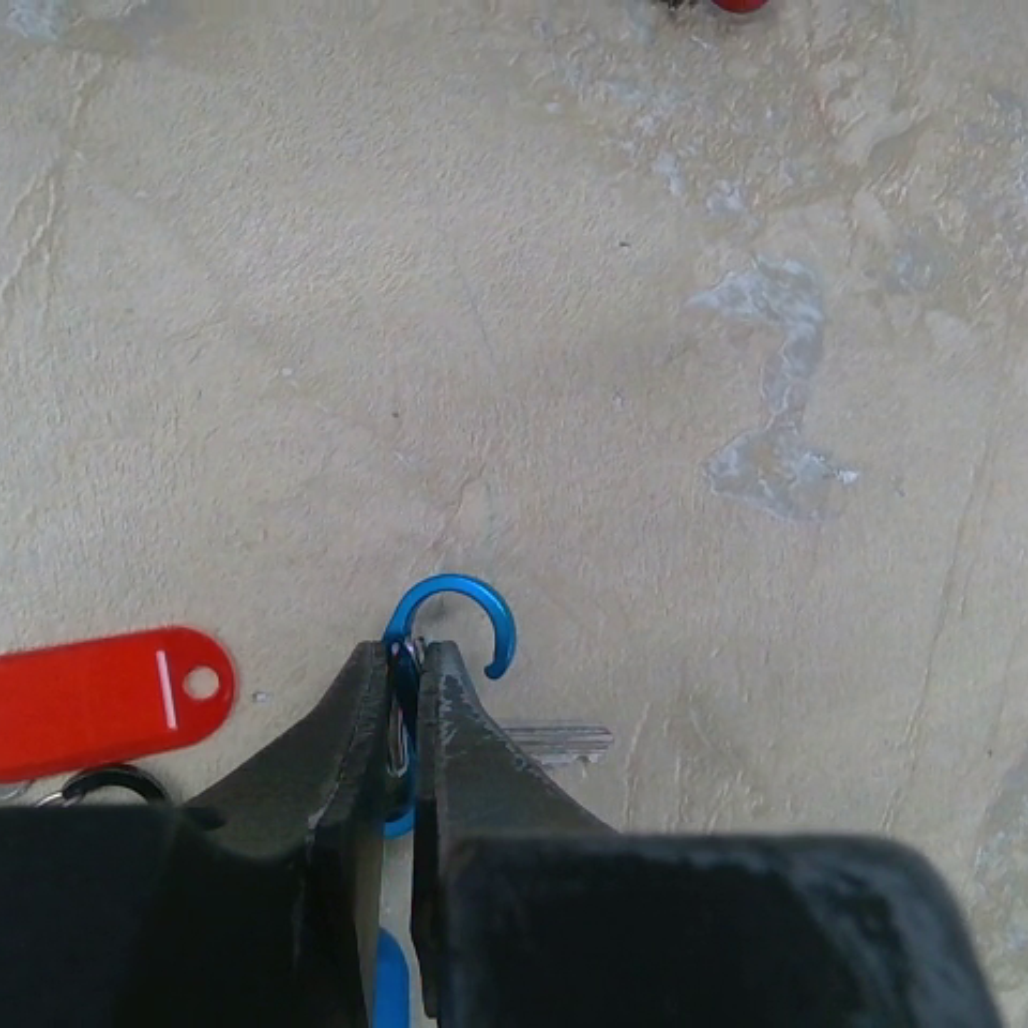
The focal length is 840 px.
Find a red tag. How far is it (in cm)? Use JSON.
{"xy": [99, 701], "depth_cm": 14.5}
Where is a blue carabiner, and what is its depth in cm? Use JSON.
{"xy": [442, 583], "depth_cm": 15.9}
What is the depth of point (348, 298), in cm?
16.0
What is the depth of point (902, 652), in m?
0.189
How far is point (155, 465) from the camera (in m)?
0.151
